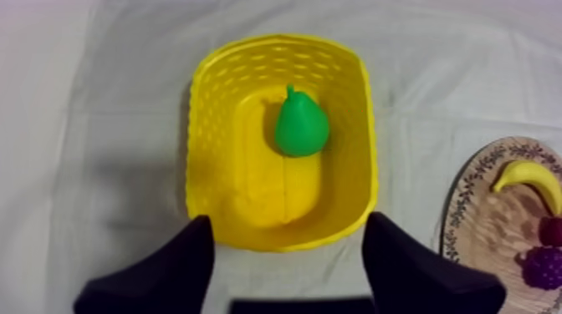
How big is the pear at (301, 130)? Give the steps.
Actual size ~ 7.7 cm
Endpoints: (293, 156), (312, 99)
Size in the image = sqrt((312 - 293)**2 + (156 - 99)**2) = 60 px
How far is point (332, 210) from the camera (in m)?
0.397
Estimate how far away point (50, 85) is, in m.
0.411
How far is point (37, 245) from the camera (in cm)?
39.4
